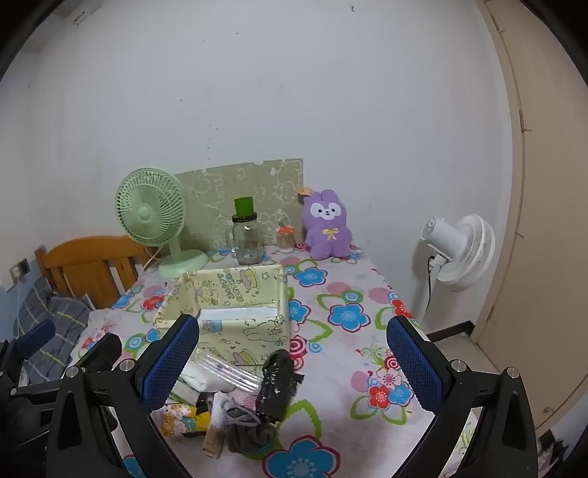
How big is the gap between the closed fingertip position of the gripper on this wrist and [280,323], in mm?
159

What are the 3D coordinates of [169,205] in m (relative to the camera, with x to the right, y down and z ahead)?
(-0.300, -0.114, 0.487)

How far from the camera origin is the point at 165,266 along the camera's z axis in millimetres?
624

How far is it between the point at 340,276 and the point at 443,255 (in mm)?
419

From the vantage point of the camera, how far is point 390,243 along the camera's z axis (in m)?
0.81

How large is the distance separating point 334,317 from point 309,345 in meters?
0.09

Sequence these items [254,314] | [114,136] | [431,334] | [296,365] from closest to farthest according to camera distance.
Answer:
[296,365] < [254,314] < [114,136] < [431,334]

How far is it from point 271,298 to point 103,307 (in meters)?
0.98

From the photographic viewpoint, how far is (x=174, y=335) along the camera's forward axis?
0.08 metres

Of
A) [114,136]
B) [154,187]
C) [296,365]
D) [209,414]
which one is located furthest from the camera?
[114,136]

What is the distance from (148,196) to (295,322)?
1.464ft

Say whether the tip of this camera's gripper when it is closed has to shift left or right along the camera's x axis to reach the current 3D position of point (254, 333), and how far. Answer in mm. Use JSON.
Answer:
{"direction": "left", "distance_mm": 50}

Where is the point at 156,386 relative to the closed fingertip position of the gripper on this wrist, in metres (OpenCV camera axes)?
(-0.050, 0.012, -0.069)

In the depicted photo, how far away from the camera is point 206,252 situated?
0.77 m

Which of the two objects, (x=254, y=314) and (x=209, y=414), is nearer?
(x=209, y=414)

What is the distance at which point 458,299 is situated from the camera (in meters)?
0.97

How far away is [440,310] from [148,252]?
1375 millimetres

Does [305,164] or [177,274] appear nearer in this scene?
[177,274]

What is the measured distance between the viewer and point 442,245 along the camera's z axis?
2.062ft

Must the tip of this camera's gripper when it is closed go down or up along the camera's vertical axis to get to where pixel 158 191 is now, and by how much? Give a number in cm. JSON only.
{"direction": "up", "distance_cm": 18.3}

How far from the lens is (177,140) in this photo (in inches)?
24.08

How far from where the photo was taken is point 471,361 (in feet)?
2.91

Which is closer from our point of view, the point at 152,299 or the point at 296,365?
the point at 296,365

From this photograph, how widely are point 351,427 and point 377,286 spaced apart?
33.4 centimetres

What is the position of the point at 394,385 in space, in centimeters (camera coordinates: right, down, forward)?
(14.4, 18.7, 25.5)

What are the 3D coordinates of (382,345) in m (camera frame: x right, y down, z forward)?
(0.149, 0.154, 0.328)

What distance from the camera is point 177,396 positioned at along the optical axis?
21.9 cm
